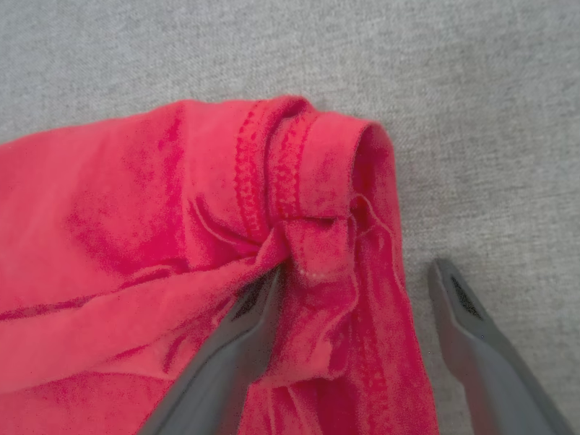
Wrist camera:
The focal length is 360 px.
- If I'm looking through this camera, how far away is pixel (265, 345)?
A: 15 centimeters
B: 5 centimeters
C: 9 centimeters
D: 3 centimeters
- C
- If I'm looking through this camera, how far away is pixel (532, 76)?
A: 2 centimeters
B: 9 centimeters
C: 3 centimeters
D: 5 centimeters
- B
- If I'm looking through this camera, how far away is pixel (340, 295)?
A: 25 centimeters
B: 40 centimeters
C: 9 centimeters
D: 15 centimeters
- C
- If I'm looking through this camera, how far away is pixel (326, 369)?
A: 14 centimeters
B: 9 centimeters
C: 3 centimeters
D: 5 centimeters
- B
- If I'm looking through this camera, how far away is pixel (468, 428)?
A: 8 centimeters
B: 18 centimeters
- A
- If I'm looking through this camera, how far away is pixel (102, 355)?
A: 11 centimeters
B: 16 centimeters
C: 8 centimeters
- A
- Please give distance of pixel (102, 355) from pixel (468, 428).
A: 78 centimeters
B: 10 centimeters
C: 20 centimeters
D: 40 centimeters
- B
